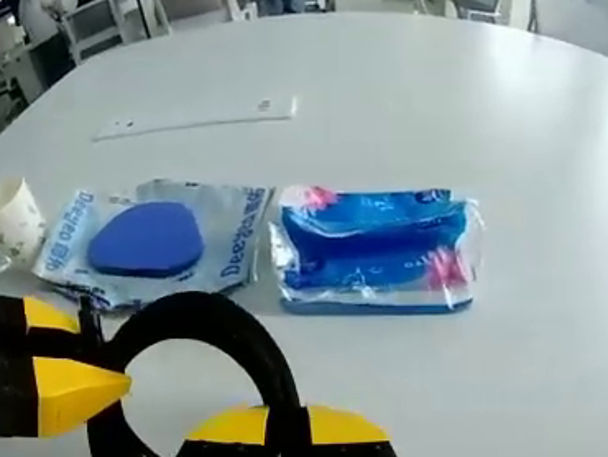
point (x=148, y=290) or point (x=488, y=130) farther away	Point (x=488, y=130)
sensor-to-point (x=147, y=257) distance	10 inches
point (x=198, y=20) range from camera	66 inches
